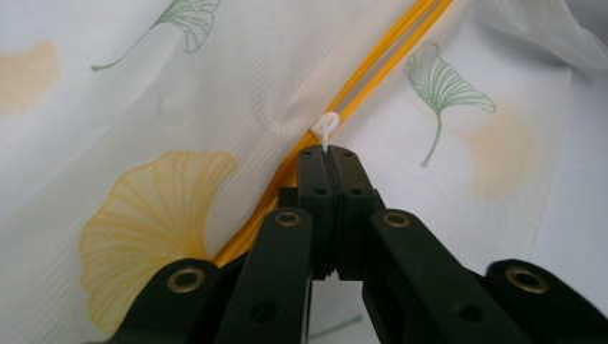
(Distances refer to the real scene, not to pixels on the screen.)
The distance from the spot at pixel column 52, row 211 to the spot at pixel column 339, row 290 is four inches.
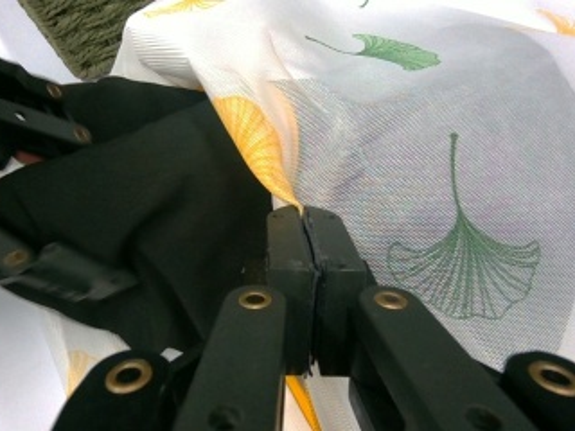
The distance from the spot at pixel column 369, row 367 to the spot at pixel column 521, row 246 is seven inches.
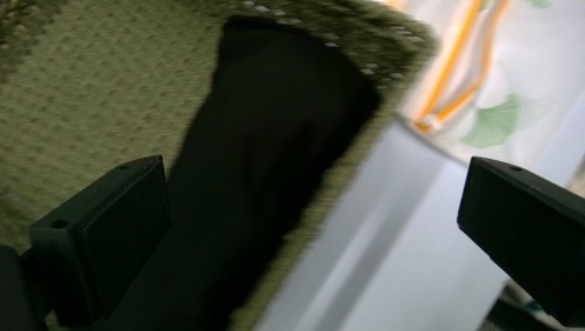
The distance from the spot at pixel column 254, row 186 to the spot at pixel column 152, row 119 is five inches.
